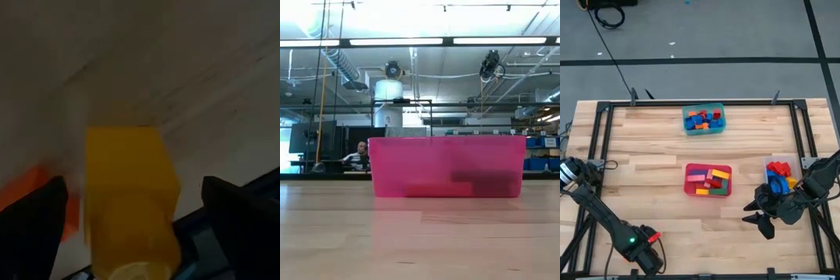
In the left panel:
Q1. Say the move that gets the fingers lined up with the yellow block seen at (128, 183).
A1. Left: 0.005 m, up: 0.015 m.

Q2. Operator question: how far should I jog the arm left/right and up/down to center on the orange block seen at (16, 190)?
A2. Left: 0.056 m, down: 0.006 m.

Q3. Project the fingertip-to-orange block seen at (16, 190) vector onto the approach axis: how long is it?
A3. 0.006 m.

